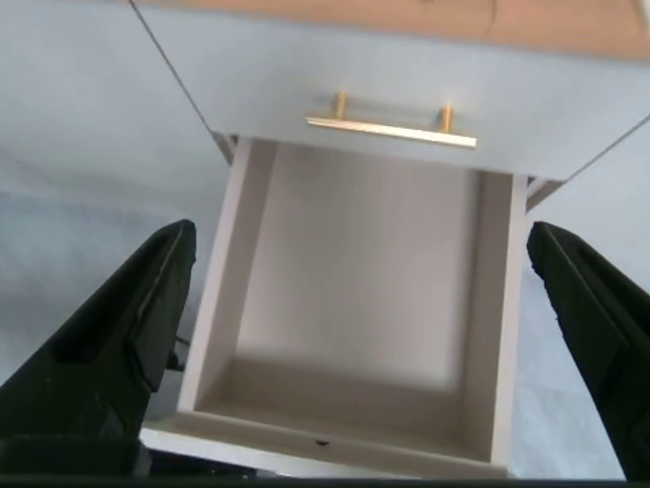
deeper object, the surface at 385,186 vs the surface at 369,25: the surface at 385,186
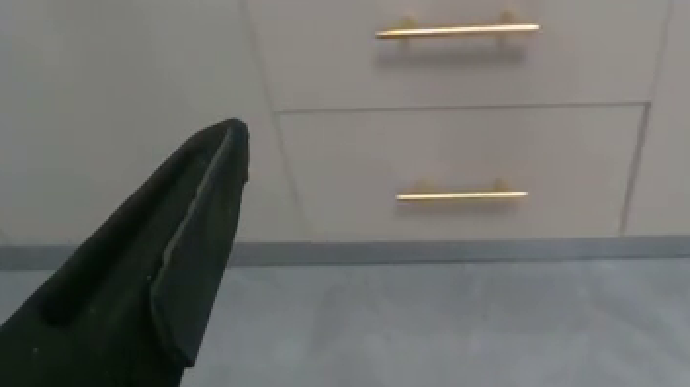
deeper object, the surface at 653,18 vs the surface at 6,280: the surface at 6,280
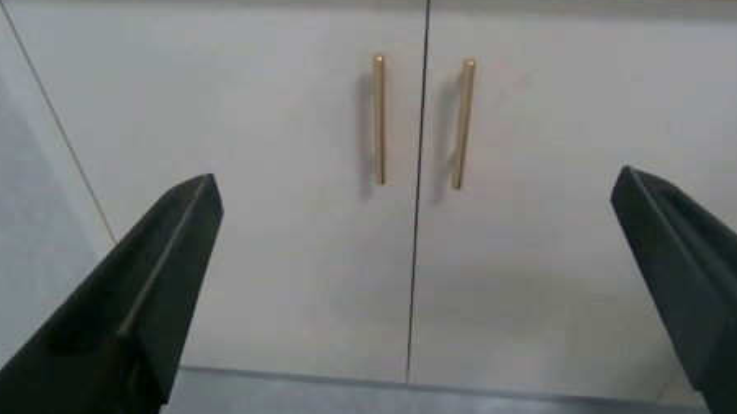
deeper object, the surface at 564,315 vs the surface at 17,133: the surface at 564,315
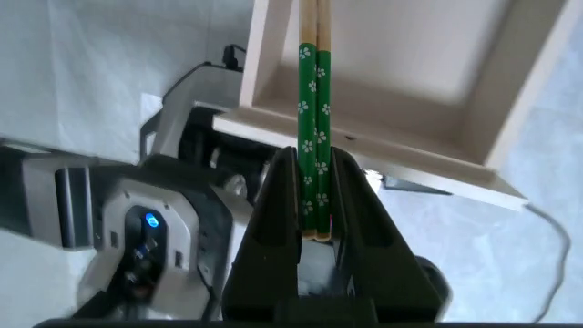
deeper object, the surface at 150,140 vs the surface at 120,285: the surface at 150,140
